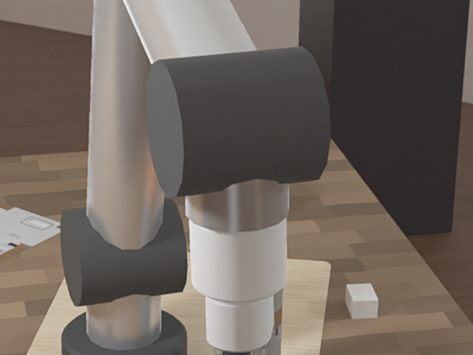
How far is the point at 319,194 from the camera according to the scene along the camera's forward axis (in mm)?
1953

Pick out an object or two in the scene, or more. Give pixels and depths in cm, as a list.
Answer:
- block (361, 301): 163.4 cm

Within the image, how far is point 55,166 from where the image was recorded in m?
2.027

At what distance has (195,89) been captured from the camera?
1.013 meters

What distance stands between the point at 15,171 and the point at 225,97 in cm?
103.5

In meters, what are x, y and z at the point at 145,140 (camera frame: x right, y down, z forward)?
(-0.084, -0.035, 1.377)

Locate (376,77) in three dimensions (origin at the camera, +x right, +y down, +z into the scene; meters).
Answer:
(0.310, -0.222, 3.288)

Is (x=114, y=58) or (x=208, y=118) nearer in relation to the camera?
(x=208, y=118)

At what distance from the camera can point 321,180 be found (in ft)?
6.548

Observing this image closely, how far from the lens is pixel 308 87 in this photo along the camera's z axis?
1.035m

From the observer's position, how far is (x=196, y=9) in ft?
3.656

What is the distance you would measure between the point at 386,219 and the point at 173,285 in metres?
0.481

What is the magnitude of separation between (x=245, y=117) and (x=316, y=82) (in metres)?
0.060

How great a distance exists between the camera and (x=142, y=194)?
1413 mm

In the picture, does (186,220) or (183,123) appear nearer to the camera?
(183,123)

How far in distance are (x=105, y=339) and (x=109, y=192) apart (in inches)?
6.83

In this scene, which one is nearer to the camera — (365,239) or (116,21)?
(116,21)

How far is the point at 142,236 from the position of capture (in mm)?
1445
